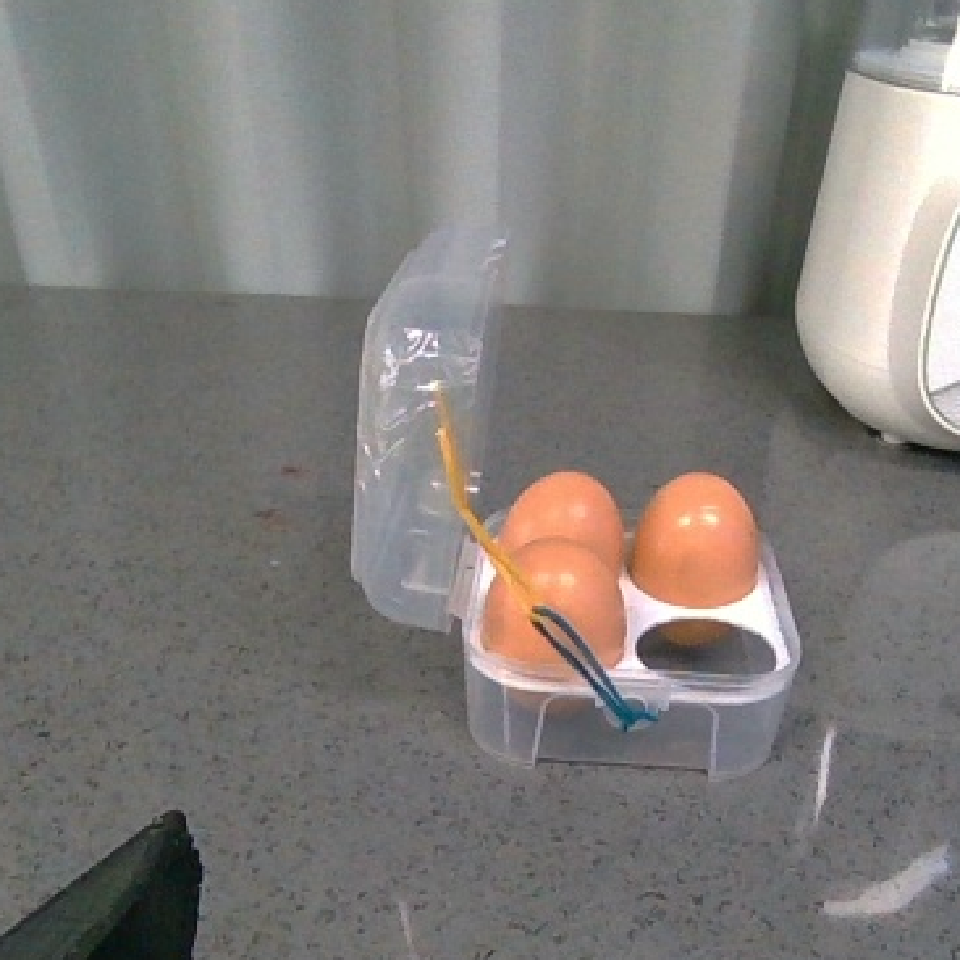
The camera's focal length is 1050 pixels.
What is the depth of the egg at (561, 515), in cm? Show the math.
Real size ≈ 3.5 cm
Edges: (514, 504), (621, 529)
Size in the image = √((621 - 514)² + (529 - 504)²) = 110 px
Distance from the camera = focal length × real size / size in the image = 1050 × 3.5 / 110 = 33.4 cm
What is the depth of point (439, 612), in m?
0.28
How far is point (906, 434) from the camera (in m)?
0.52
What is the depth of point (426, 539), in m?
0.27
